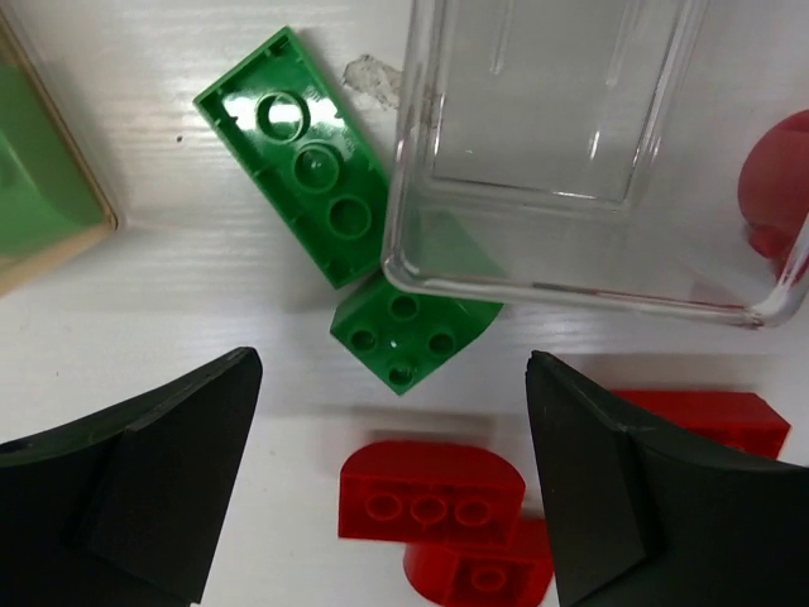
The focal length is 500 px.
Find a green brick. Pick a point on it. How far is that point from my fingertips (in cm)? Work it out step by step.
Where the fingertips would meet: pixel (384, 363), depth ≈ 14.9 cm
Green brick: pixel (273, 110), depth ≈ 13.2 cm
Forward = object depth - fingertip depth = 13.2 - 14.9 = -1.7 cm
Right of the fingertips ≈ -2.9 cm
Down from the fingertips ≈ -6.9 cm
Distance = √(forward² + right² + down²) = √((-1.7)² + (-2.9)² + (-6.9)²) = 7.7 cm
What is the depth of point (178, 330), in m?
0.170
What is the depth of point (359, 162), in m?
0.138
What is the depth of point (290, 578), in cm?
22.1
